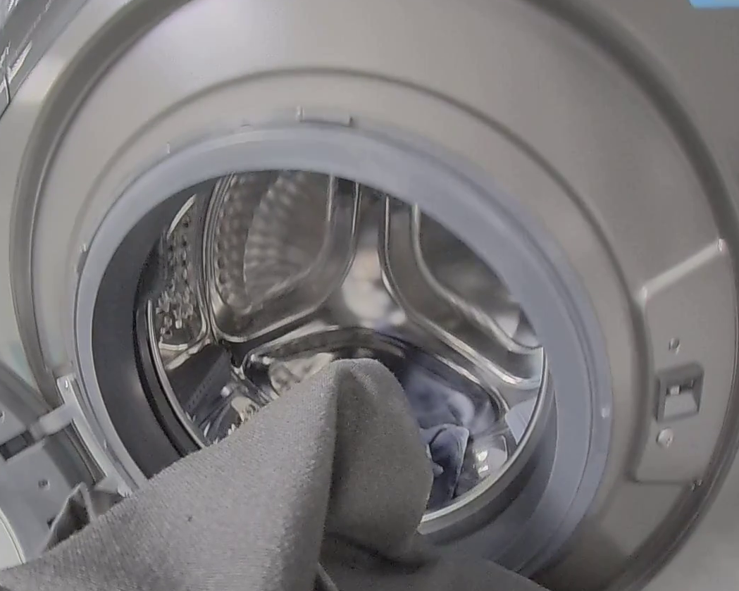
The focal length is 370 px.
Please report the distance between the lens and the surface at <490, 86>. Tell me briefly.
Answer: Estimated at 123 millimetres.
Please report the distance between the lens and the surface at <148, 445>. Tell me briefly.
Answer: Estimated at 246 millimetres.
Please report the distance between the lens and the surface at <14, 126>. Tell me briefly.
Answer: Estimated at 147 millimetres.
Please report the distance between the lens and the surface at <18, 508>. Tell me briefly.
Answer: Estimated at 167 millimetres.
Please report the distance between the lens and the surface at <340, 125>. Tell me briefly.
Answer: Estimated at 133 millimetres.
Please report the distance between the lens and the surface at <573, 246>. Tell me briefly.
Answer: Estimated at 133 millimetres.
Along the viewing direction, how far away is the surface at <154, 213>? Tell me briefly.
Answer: Approximately 166 millimetres.
